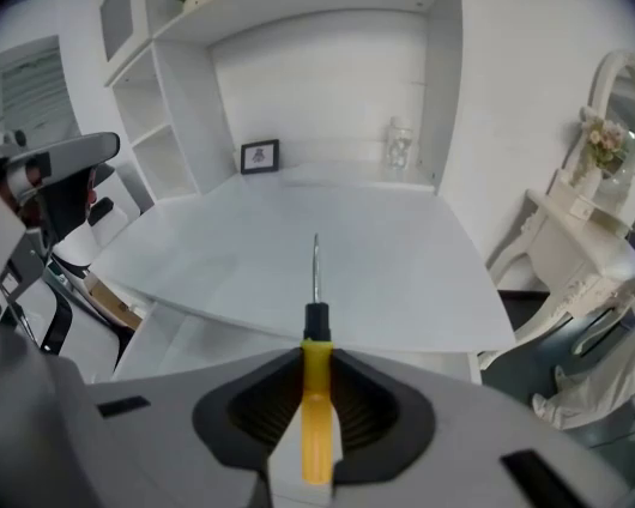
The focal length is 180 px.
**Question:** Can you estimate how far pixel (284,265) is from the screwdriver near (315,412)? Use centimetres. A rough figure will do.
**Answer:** 19 centimetres

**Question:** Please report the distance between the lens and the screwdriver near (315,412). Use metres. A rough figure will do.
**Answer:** 0.09 metres

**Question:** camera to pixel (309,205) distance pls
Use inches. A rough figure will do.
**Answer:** 15 inches

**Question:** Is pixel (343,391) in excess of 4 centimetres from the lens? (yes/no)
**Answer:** yes

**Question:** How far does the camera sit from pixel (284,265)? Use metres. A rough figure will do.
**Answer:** 0.26 metres

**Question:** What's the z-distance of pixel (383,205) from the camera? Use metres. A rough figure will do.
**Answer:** 0.36 metres

